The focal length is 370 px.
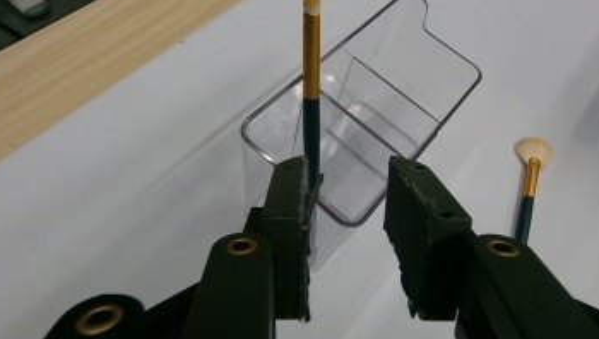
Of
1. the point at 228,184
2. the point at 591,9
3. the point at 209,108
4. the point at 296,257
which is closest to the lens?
the point at 296,257

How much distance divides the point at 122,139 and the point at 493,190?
0.27 metres

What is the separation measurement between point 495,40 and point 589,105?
0.10m

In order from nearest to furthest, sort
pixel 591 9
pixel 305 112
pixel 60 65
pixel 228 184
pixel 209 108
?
pixel 305 112
pixel 228 184
pixel 209 108
pixel 60 65
pixel 591 9

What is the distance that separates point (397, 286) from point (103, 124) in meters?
0.22

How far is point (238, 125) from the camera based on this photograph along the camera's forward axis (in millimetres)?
271

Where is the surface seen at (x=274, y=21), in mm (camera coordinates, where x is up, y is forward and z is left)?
(127, 318, 21)

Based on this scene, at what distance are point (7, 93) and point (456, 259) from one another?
0.34 metres

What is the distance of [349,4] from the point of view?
1.105 ft

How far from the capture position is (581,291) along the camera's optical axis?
0.24 meters

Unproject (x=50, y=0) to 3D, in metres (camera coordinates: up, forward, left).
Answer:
(0.525, 1.177, 0.773)

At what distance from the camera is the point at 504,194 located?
0.27 metres

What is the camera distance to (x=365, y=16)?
33.3 centimetres

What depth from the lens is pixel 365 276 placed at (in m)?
0.23

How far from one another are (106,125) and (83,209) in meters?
0.06

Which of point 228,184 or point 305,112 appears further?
point 228,184

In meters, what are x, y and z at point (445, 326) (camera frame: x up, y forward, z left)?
(-0.097, 0.227, -0.091)

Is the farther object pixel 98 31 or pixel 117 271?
pixel 98 31

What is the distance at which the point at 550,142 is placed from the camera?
0.969 ft

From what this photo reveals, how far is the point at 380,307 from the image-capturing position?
0.23m

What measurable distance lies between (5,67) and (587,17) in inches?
21.19

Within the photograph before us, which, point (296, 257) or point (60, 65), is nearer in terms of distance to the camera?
point (296, 257)

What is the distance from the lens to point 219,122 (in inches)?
10.63
